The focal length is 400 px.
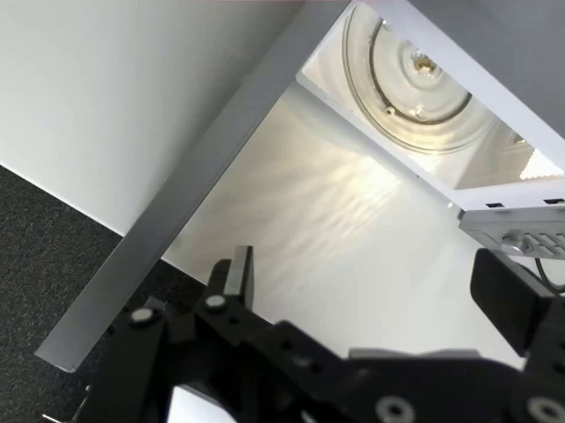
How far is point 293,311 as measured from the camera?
56.1 cm

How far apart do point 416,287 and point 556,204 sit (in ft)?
0.721

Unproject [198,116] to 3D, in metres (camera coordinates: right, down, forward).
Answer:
(-0.112, -0.126, 0.534)

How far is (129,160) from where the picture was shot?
510 millimetres

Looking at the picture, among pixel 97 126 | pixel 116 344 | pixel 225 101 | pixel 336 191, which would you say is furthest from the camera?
pixel 336 191

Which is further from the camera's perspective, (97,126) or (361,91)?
(361,91)

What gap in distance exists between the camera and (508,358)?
0.645 m

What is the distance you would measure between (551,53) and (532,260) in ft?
1.356

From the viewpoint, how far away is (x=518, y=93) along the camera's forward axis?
0.363 m

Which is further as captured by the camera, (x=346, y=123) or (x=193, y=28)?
(x=346, y=123)

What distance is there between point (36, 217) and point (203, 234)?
105.1 cm

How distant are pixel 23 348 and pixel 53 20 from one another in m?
1.175

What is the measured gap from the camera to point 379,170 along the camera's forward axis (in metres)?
0.601

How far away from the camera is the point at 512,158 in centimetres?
51.6

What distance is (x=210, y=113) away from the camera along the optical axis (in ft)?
1.767

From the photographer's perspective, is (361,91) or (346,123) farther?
(346,123)

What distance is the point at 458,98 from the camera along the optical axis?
589 millimetres

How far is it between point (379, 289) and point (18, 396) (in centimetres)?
128.4

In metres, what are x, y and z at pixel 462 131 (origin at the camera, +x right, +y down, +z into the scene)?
(0.263, -0.116, 0.588)

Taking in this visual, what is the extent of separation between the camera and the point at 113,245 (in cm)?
137.5

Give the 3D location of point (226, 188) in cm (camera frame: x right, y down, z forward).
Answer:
(-7.5, -3.0, 54.2)

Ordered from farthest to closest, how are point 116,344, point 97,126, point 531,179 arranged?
point 97,126
point 531,179
point 116,344

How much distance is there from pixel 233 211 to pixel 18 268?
1.098 meters
